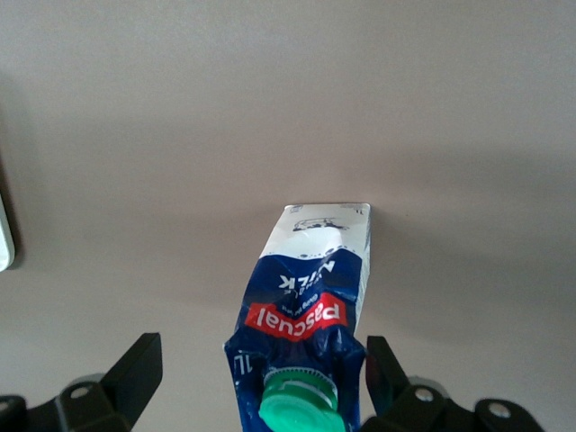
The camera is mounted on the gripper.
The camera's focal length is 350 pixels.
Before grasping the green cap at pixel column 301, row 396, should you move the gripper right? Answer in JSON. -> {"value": true}
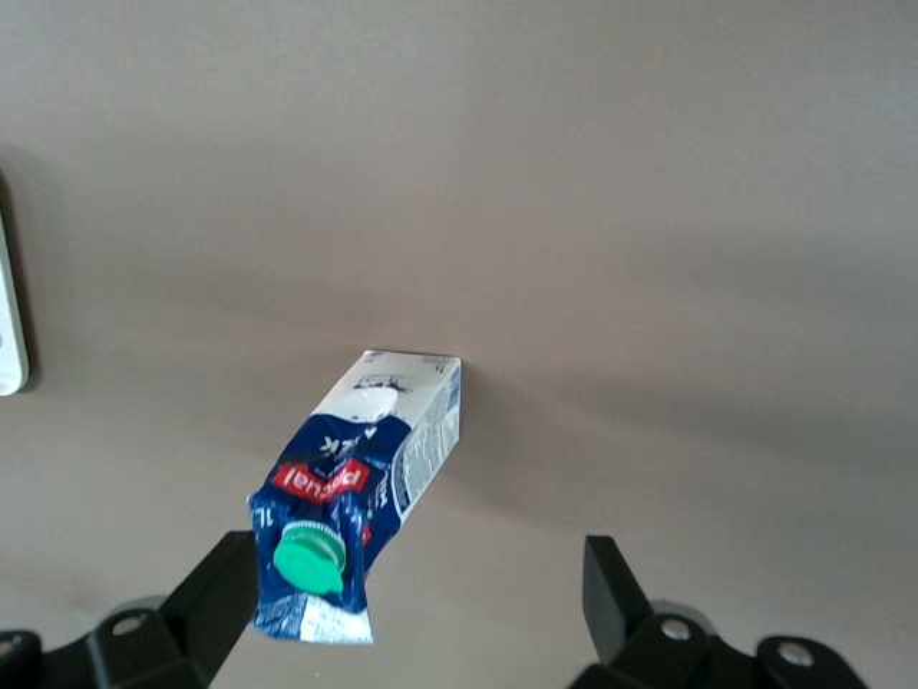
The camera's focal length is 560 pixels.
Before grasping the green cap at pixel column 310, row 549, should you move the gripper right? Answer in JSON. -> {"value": false}
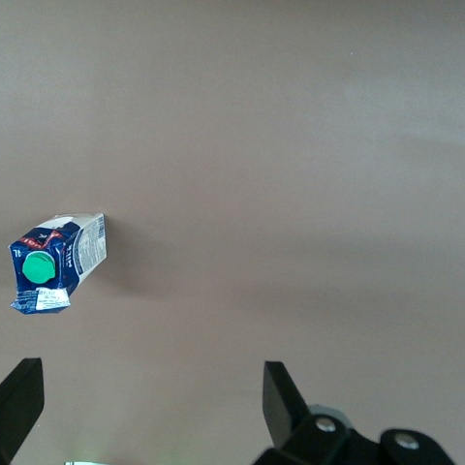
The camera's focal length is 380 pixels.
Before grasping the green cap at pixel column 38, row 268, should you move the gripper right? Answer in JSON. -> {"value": false}
